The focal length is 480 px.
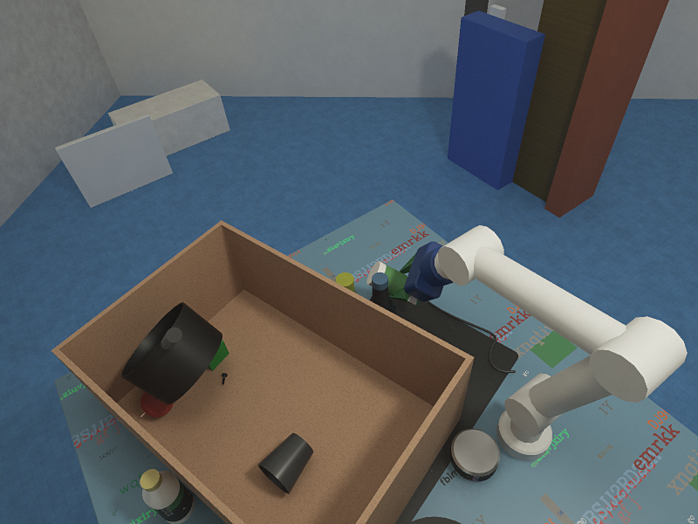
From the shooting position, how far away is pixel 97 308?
236.8 centimetres

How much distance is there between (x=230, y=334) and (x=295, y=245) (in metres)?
1.501

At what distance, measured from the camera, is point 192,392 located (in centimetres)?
100.1

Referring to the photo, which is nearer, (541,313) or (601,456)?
(541,313)

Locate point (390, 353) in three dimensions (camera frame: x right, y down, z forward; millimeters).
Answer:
(79, 174, 916)

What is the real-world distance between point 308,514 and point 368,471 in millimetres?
127

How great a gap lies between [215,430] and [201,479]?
0.303 ft

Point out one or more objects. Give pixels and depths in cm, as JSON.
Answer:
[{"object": "bottle", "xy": [167, 496], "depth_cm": 76.3}, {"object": "can", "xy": [475, 455], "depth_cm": 84.3}, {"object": "pot", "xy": [176, 361], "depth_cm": 83.8}]

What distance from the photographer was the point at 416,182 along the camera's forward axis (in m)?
2.879

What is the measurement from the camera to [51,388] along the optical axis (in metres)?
2.077

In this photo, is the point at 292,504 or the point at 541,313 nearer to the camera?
the point at 541,313

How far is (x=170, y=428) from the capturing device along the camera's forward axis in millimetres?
950

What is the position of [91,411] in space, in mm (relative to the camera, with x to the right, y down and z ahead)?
(-534, 310, 991)

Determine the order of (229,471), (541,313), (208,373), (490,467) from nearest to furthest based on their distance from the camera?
(541,313)
(490,467)
(229,471)
(208,373)

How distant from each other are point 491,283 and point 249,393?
1.823ft

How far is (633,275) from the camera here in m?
2.282

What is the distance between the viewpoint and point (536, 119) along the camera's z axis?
2.464 m

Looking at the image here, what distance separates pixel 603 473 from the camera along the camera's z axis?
842mm
